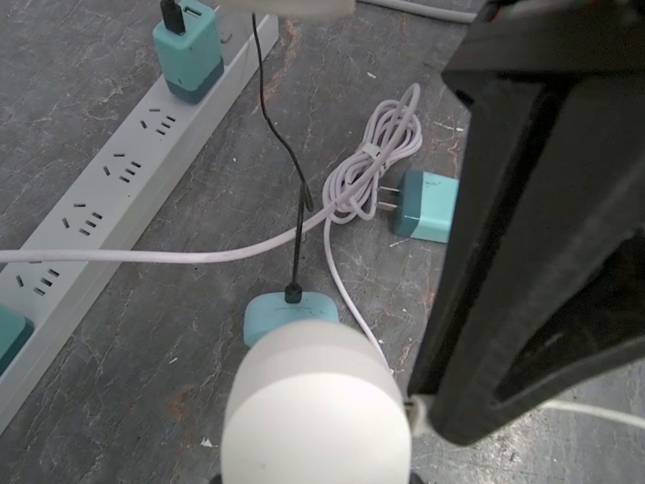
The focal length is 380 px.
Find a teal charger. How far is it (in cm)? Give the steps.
Location: (189, 52)
Endpoints: (158, 56), (220, 44)
Span in pixels = √((220 - 158)² + (56 - 44)²) = 63 px
Real span ≈ 4.3 cm
Depth = focal length · real span / span in pixels = 380 · 4.3 / 63 = 25.9 cm
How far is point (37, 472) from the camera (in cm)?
22.4
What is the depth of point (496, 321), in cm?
8.4
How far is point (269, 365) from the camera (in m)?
0.080
